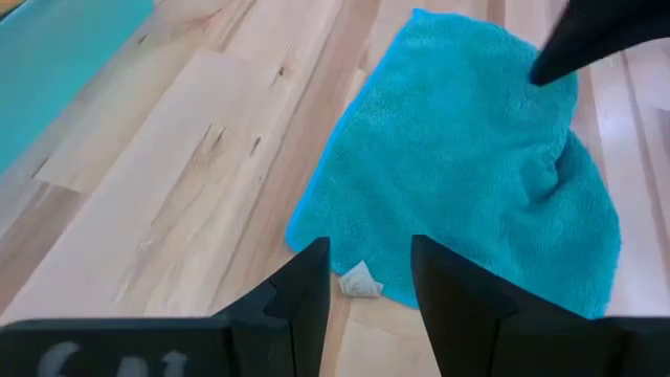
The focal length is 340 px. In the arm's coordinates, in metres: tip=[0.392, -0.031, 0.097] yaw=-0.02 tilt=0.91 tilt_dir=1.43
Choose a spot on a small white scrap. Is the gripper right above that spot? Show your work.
Small white scrap: pixel (360, 280)
Where the gripper would land: (331, 315)
Error right in the image: about 0.018 m
Error up in the image: about 0.021 m
Image right, in the arm's axes = (cos(yaw), sin(yaw)) = (cos(-0.02), sin(-0.02)) = (1.000, -0.020)
Image up, in the arm's axes = (-sin(yaw), cos(yaw)) = (0.020, 1.000)
Move = error right * image right + error up * image up = 0.018 * (1.000, -0.020) + 0.021 * (0.020, 1.000) = (0.018, 0.021) m
Target = tip + move = (0.392, -0.031) + (0.018, 0.021) = (0.410, -0.010) m
Length of the move = sqrt(0.018^2 + 0.021^2) = 0.028 m
Lined up (within 0.02 m)? 0.028 >= 0.02, so no
